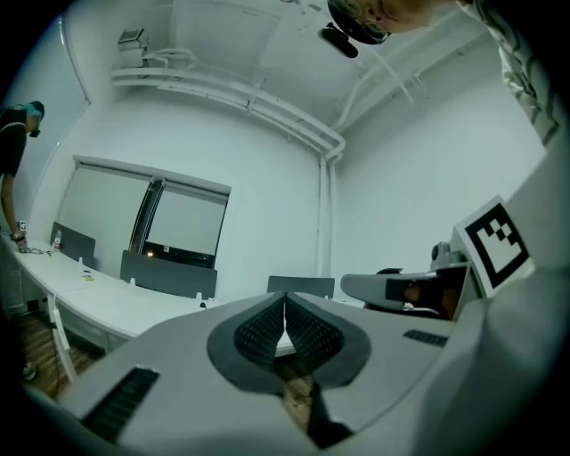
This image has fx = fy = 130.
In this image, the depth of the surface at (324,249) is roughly 154 centimetres.
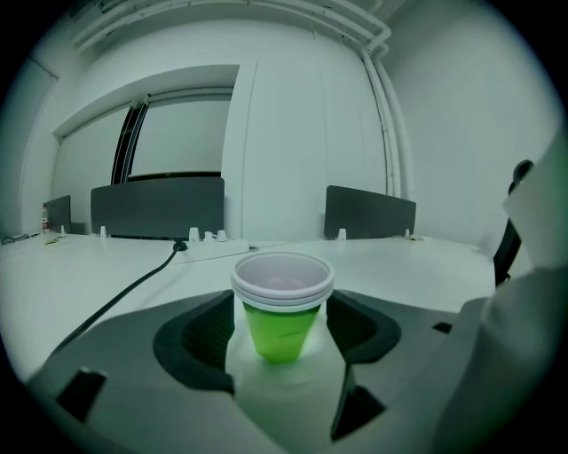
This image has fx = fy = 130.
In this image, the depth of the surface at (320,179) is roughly 66 centimetres.
